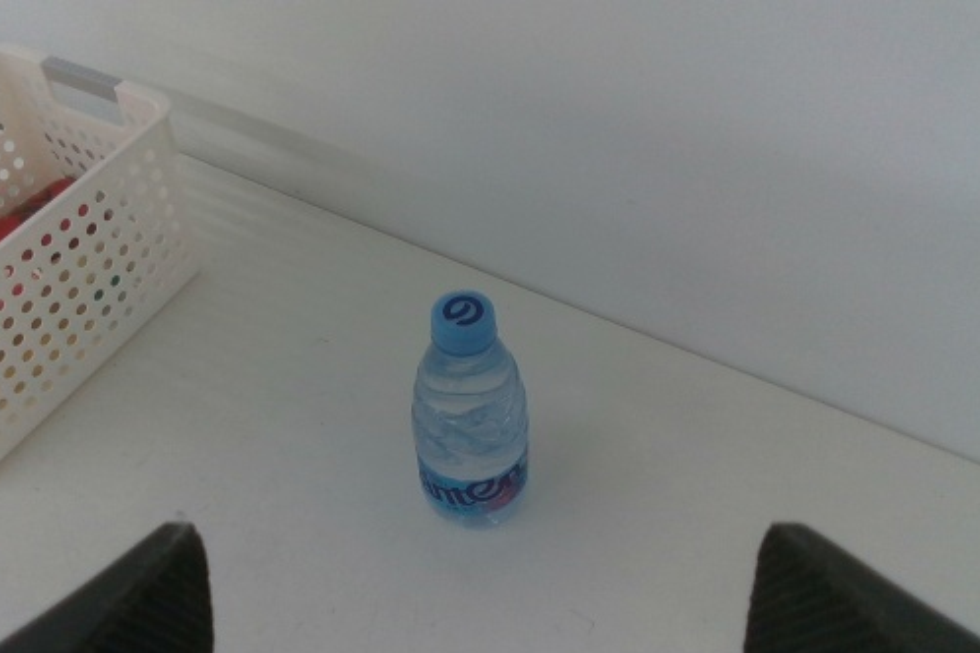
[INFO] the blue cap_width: 31 mm
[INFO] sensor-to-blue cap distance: 430 mm
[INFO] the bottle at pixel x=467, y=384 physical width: 62 mm
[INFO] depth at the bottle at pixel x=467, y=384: 452 mm
